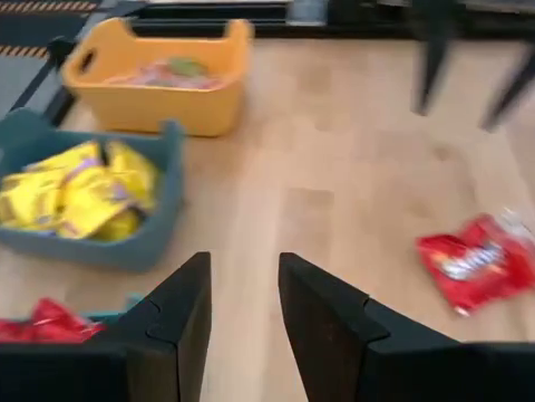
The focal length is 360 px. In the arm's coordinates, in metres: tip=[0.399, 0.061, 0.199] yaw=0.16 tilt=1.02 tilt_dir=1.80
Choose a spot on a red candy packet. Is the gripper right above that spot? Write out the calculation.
Red candy packet: pixel (487, 262)
Going straight down, the gripper lands at: (261, 398)
Error right in the picture ~ 0.194 m
Error up in the picture ~ 0.094 m
Picture right, in the arm's axes = (cos(yaw), sin(yaw)) = (cos(0.16), sin(0.16)) = (0.987, 0.159)
Picture up, in the arm's axes = (-sin(yaw), cos(yaw)) = (-0.159, 0.987)
Move = error right * picture right + error up * picture up = 0.194 * (0.987, 0.159) + 0.094 * (-0.159, 0.987) = (0.177, 0.124) m
Goal = tip + move = (0.399, 0.061) + (0.177, 0.124) = (0.576, 0.185) m
Distance to move = sqrt(0.177**2 + 0.124**2) = 0.216 m
Lined up (within 0.02 m)? 0.216 >= 0.02, so no
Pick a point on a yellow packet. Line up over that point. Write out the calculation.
Yellow packet: pixel (100, 201)
Going straight down, the gripper lands at: (261, 398)
Error right in the picture ~ -0.140 m
Error up in the picture ~ 0.160 m
Picture right, in the arm's axes = (cos(yaw), sin(yaw)) = (cos(0.16), sin(0.16)) = (0.987, 0.159)
Picture up, in the arm's axes = (-sin(yaw), cos(yaw)) = (-0.159, 0.987)
Move = error right * picture right + error up * picture up = -0.140 * (0.987, 0.159) + 0.160 * (-0.159, 0.987) = (-0.164, 0.136) m
Goal = tip + move = (0.399, 0.061) + (-0.164, 0.136) = (0.235, 0.197) m
Distance to move = sqrt((-0.164)**2 + 0.136**2) = 0.213 m
Lined up to begin with (within 0.02 m)? 0.213 >= 0.02, so no
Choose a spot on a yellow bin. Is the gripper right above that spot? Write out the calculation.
Yellow bin: pixel (130, 106)
Going straight down, the gripper lands at: (261, 398)
Error right in the picture ~ -0.127 m
Error up in the picture ~ 0.285 m
Picture right, in the arm's axes = (cos(yaw), sin(yaw)) = (cos(0.16), sin(0.16)) = (0.987, 0.159)
Picture up, in the arm's axes = (-sin(yaw), cos(yaw)) = (-0.159, 0.987)
Move = error right * picture right + error up * picture up = -0.127 * (0.987, 0.159) + 0.285 * (-0.159, 0.987) = (-0.171, 0.261) m
Goal = tip + move = (0.399, 0.061) + (-0.171, 0.261) = (0.228, 0.322) m
Distance to move = sqrt((-0.171)**2 + 0.261**2) = 0.312 m
Lined up (within 0.02 m)? 0.312 >= 0.02, so no
